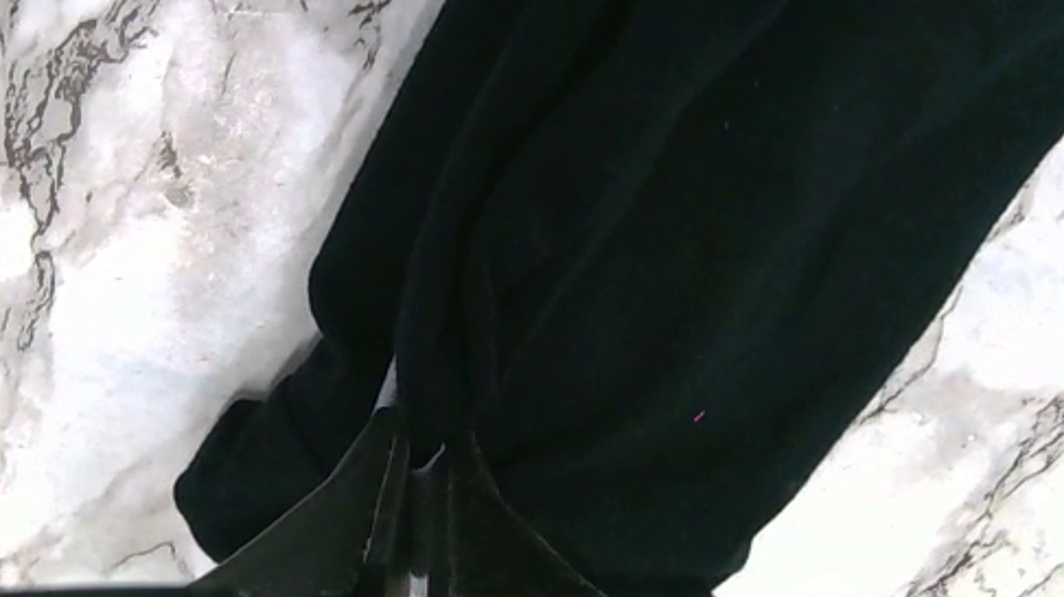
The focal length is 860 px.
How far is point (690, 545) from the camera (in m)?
0.17
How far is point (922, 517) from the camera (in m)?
0.18
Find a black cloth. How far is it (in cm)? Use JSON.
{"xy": [752, 60], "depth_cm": 13.2}
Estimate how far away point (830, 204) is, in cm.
14.1
